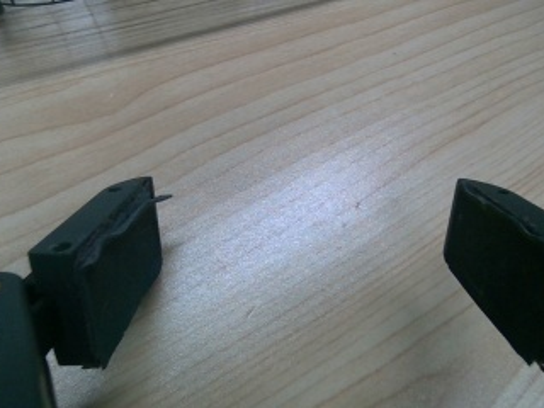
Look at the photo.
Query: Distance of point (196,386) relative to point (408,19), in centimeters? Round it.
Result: Around 18cm
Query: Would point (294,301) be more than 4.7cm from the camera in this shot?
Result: Yes
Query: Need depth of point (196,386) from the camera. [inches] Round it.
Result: Around 4in
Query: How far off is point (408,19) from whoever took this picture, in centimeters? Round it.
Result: Around 18cm
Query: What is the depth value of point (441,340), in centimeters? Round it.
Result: Around 11cm
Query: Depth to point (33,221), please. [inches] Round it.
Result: Around 4in
